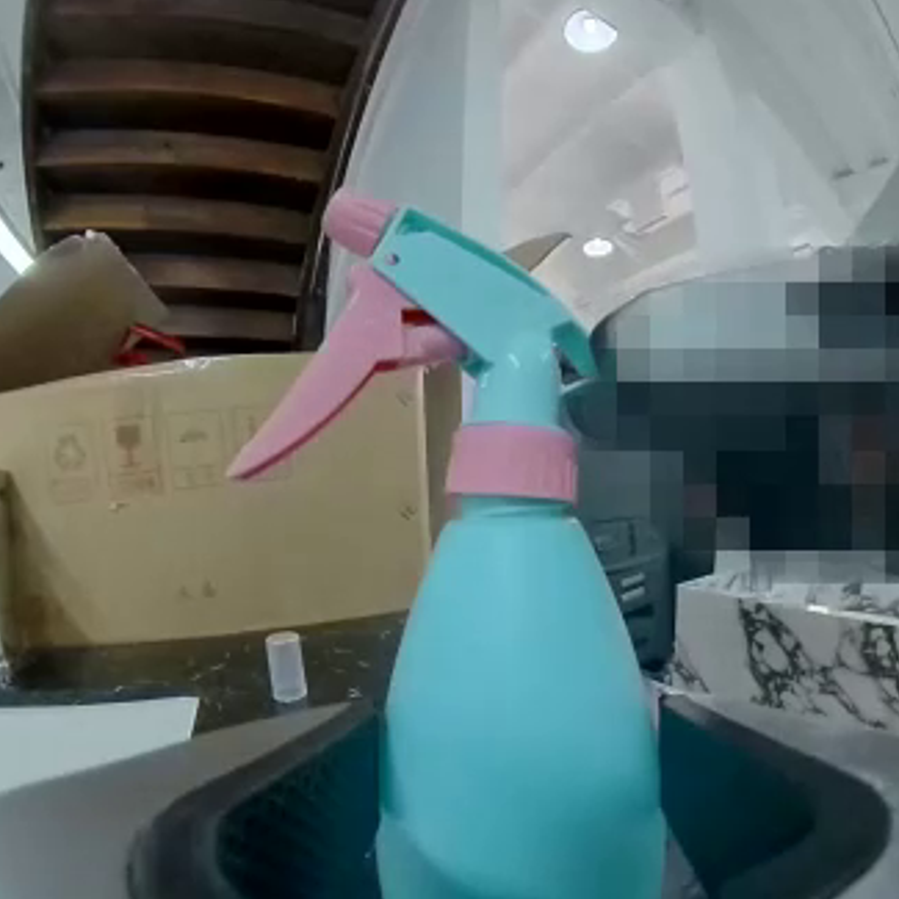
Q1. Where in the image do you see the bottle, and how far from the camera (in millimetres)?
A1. (x=521, y=745), 69 millimetres

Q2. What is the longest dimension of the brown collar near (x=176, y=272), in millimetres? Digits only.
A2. not visible

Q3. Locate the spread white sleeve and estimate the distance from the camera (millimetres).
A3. not in this picture

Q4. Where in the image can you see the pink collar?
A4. (x=513, y=457)

